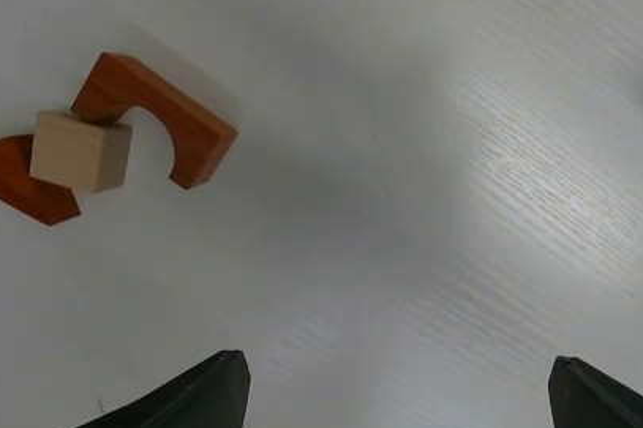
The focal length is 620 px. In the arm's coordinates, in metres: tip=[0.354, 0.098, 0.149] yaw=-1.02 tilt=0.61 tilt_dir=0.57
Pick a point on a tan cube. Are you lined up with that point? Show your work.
Tan cube: pixel (79, 155)
Spot straight below the gripper: (400, 244)
Error right in the image ≈ -0.139 m
Error up in the image ≈ 0.045 m
Image right, in the arm's axes = (cos(yaw), sin(yaw)) = (cos(-1.02), sin(-1.02)) = (0.523, -0.852)
Image up, in the arm's axes = (-sin(yaw), cos(yaw)) = (0.852, 0.523)
Move = error right × image right + error up × image up = -0.139 × (0.523, -0.852) + 0.045 × (0.852, 0.523) = (-0.034, 0.142) m
Goal = tip + move = (0.354, 0.098) + (-0.034, 0.142) = (0.320, 0.240) m
Length of the move = √((-0.034)² + 0.142²) = 0.146 m
Lined up (within 0.02 m)? 0.146 ≥ 0.02, so no
